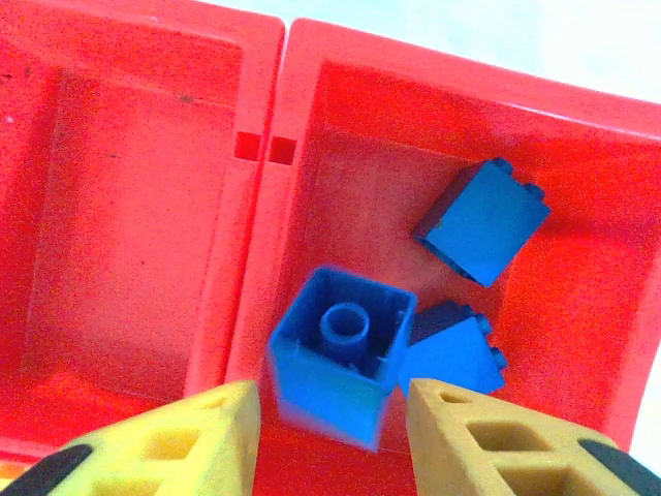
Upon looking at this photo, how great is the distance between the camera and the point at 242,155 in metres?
0.109

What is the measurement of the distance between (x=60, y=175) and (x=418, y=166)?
163mm

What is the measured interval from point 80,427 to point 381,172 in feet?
0.554

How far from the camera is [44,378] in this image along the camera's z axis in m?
0.190

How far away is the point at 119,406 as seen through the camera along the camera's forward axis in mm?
186

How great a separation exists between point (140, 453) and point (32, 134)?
16.4cm

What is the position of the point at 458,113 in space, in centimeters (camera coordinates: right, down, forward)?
(4.0, -4.1, 12.2)

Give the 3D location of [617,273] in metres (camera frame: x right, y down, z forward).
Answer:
(0.089, 0.007, 0.123)

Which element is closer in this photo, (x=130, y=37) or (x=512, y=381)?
(x=130, y=37)

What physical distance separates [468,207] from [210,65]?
0.102m

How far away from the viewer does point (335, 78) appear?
0.113 m

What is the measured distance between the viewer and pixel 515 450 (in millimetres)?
71

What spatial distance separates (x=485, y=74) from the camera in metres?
0.105

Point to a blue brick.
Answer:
(339,357)

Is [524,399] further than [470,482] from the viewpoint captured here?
Yes

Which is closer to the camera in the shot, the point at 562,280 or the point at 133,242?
the point at 562,280

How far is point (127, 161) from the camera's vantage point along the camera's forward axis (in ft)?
0.602

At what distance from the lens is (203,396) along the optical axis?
0.081 meters
